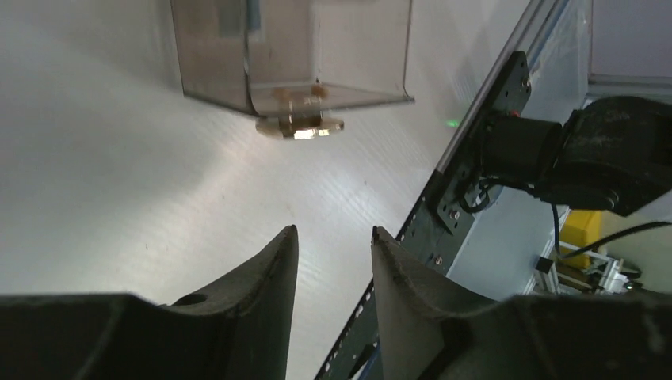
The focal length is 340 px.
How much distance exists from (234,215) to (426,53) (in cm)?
18.9

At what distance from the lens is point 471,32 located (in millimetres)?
297

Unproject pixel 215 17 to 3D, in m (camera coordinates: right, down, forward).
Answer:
(-0.055, -0.077, 0.150)

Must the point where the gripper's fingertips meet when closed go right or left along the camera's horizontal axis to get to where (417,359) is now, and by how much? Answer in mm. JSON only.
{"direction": "right", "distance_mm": 16}

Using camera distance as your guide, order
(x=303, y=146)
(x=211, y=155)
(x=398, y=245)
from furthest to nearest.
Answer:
(x=303, y=146) > (x=211, y=155) > (x=398, y=245)

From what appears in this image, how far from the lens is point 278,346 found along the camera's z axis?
9.7 centimetres

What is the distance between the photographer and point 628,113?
25.1 cm

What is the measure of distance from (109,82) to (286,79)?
0.272 feet

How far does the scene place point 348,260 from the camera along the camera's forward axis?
0.27m

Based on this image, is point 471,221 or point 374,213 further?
point 471,221

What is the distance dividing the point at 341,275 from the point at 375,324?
3.33 inches

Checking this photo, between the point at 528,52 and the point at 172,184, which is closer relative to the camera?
the point at 172,184

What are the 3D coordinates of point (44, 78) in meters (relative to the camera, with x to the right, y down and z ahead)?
(-0.103, -0.039, 0.118)

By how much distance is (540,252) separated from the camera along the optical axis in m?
0.70

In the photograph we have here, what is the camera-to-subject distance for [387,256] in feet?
0.34

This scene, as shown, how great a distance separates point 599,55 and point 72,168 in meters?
0.71

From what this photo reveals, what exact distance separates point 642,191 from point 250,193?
0.890 ft

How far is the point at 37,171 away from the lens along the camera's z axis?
0.12 meters

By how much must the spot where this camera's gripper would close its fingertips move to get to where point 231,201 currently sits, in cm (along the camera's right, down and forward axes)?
(-5.5, -1.2, 3.3)

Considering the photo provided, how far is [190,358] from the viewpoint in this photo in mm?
48

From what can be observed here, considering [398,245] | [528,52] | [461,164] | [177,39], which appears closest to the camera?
[398,245]

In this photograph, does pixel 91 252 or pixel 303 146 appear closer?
pixel 91 252

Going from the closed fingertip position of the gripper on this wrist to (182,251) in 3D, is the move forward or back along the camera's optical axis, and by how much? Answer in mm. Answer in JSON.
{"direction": "forward", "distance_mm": 22}

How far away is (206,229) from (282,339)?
0.09 m

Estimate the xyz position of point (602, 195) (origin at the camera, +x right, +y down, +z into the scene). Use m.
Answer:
(0.202, 0.004, 0.256)

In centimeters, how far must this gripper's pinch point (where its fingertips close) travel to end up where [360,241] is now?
12.4

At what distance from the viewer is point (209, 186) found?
0.17 meters
